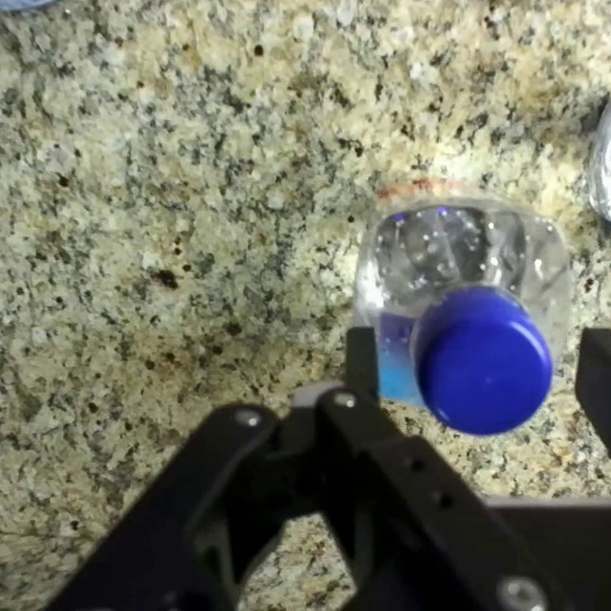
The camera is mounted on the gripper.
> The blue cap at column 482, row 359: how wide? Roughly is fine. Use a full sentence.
For the blue cap at column 482, row 359, the width is 3 centimeters.
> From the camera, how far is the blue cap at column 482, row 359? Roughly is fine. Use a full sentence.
From the viewpoint of this photo, the blue cap at column 482, row 359 is 13 centimeters away.
